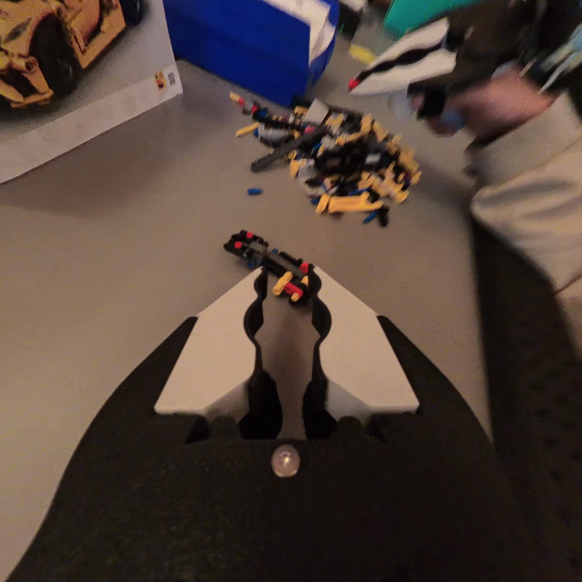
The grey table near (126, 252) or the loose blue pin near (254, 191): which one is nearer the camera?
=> The grey table
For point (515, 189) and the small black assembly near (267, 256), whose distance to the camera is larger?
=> Point (515, 189)
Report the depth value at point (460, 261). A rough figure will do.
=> About 31 cm
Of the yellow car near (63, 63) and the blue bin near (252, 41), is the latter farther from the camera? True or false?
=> True
